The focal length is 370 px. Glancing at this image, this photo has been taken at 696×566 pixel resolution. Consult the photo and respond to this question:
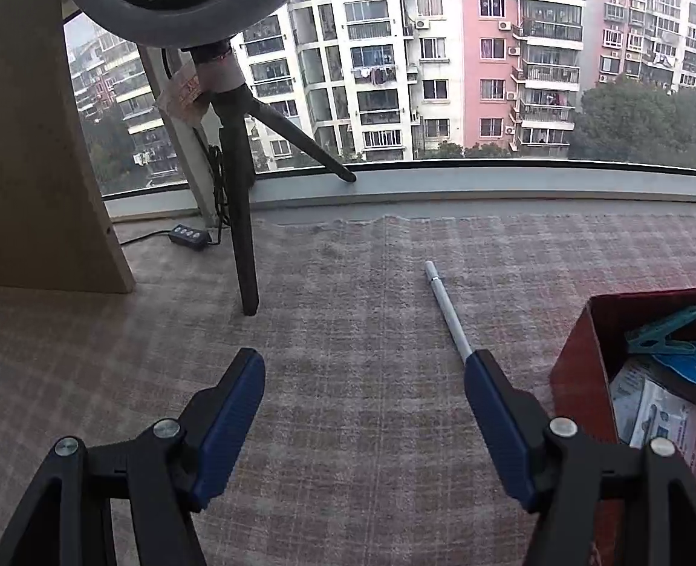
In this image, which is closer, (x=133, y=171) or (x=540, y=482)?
(x=540, y=482)

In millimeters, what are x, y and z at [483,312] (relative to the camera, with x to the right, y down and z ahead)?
(108, 24, 285)

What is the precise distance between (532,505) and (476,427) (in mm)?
173

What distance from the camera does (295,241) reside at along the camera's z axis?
14.97 inches

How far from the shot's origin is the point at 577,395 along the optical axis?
0.176 meters

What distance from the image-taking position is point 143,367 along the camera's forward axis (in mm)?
297

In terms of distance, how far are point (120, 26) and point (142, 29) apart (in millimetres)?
25

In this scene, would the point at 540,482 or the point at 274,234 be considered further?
the point at 274,234

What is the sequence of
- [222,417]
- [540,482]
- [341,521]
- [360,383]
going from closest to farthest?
[540,482], [222,417], [341,521], [360,383]

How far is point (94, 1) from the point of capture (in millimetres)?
167

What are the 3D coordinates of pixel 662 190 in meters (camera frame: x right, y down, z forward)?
(0.389, -0.107, 0.328)

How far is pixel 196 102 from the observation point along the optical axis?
0.796 feet

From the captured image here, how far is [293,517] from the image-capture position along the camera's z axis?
0.660 feet

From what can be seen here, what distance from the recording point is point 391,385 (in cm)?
25.7

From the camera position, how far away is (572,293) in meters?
0.279

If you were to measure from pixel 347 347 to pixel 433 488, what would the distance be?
12.6 centimetres

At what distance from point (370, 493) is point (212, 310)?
0.707ft

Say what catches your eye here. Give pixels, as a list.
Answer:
- window (484, 53)
